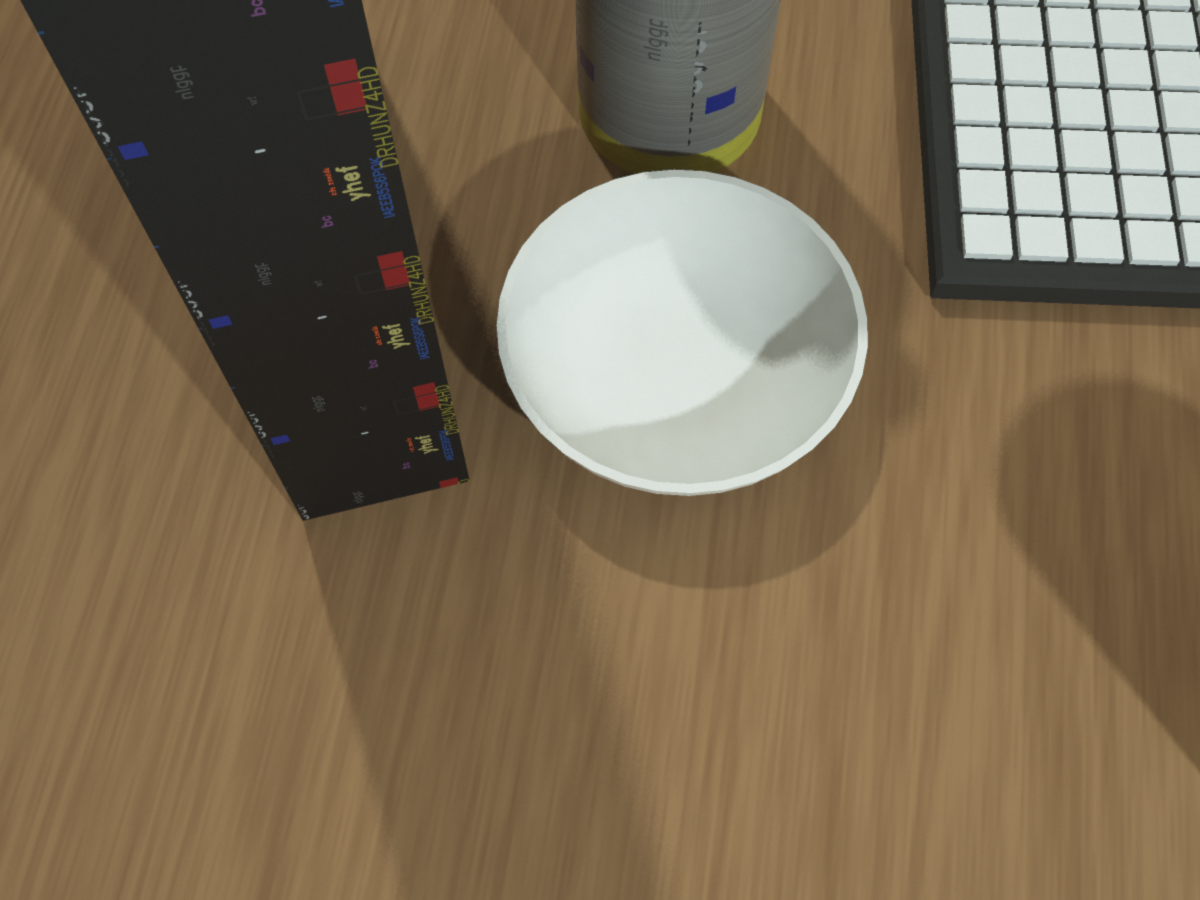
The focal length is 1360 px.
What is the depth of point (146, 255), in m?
0.490
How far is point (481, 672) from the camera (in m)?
0.426
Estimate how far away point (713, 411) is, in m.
0.459
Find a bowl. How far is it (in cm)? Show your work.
Position in the image: (682, 332)
Endpoints: (497, 333), (866, 333)
Size in pixels = 866 - 497 = 369 px
Actual size: about 11.9 cm
Depth = focal length * actual size / size in pixels = 1360 * 11.9 / 369 = 43.9 cm
